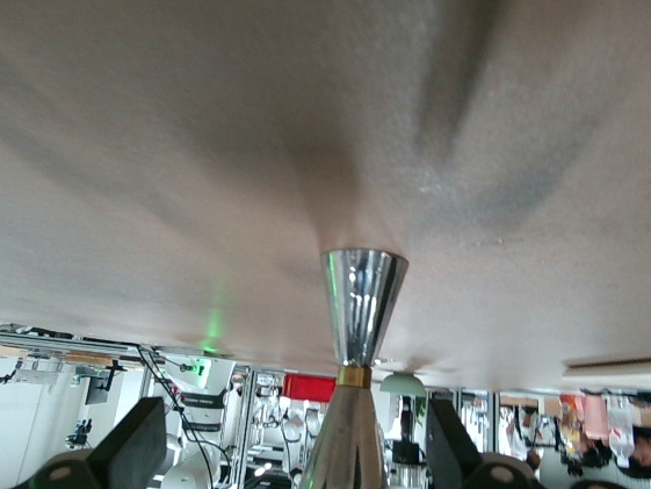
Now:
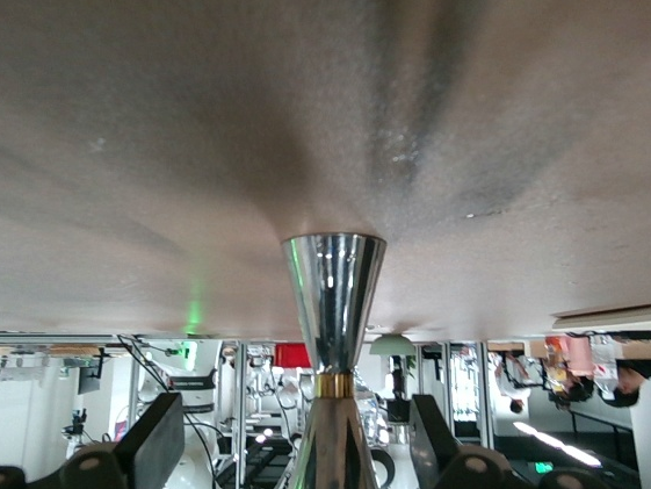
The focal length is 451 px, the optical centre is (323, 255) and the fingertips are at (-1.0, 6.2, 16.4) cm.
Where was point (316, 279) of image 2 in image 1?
[347, 285]
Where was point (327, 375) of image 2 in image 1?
[350, 368]
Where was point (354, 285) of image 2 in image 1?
[378, 295]
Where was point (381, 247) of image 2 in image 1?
[403, 266]
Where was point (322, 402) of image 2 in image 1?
[343, 389]
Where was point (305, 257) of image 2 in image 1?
[340, 266]
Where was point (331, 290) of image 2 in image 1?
[359, 295]
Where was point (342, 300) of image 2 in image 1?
[368, 305]
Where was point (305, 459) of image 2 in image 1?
[319, 451]
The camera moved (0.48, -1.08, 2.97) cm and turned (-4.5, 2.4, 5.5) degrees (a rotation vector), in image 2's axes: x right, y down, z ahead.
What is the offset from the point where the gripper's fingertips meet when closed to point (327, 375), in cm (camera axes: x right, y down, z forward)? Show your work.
Same point in image 1: (350, 368)
Lens distortion: small
With the camera's turn undone = (350, 368) rotated by (4.5, -2.4, -5.5) degrees = (340, 329)
Shift in y = 329 − 375 = -46 px
Pixels from centre = 329 − 255 = 74 px
Depth = (focal length × move down − pixels from centre × move ahead) ÷ shift = (451 × (-1.08) − 74 × 2.97) ÷ (-46) = (-487.08 − 219.78) ÷ (-46) = -706.86 ÷ (-46) = 15.4 cm
Right of the camera = (x − centre x) × depth ÷ focal length = (327 − 323) × 15.4 ÷ 451 = 0.1 cm
Down from the camera = (y − centre y) × depth ÷ focal length = (375 − 255) × 15.4 ÷ 451 = 4.1 cm
Offset = (right, down, depth) − fingertips = (0.1, 4.1, 15.4) − (-1.0, 6.2, 16.4) = (1.1, -2.1, -1.0) cm
Between the fingers? no
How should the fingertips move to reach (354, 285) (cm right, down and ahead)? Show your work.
Same point in image 1: (378, 295)
Lens distortion: small
With the camera's turn undone = (378, 295) rotated by (4.5, -2.4, -5.5) degrees = (361, 255)
Shift in y = 255 − 285 = -30 px
Pixels from centre = 255 − 255 = 0 px
Depth = (focal length × move down − pixels from centre × move ahead) ÷ shift = (451 × (-1.08) − 0 × 2.97) ÷ (-30) = (-487.08 − 0) ÷ (-30) = -487.08 ÷ (-30) = 16.2 cm
Right of the camera = (x − centre x) × depth ÷ focal length = (354 − 323) × 16.2 ÷ 451 = 1.1 cm
Down from the camera = (y − centre y) × depth ÷ focal length = (285 − 255) × 16.2 ÷ 451 = 1.1 cm
Offset = (right, down, depth) − fingertips = (1.1, 1.1, 16.2) − (-1.0, 6.2, 16.4) = (2.1, -5.1, -0.2) cm
Between the fingers? no
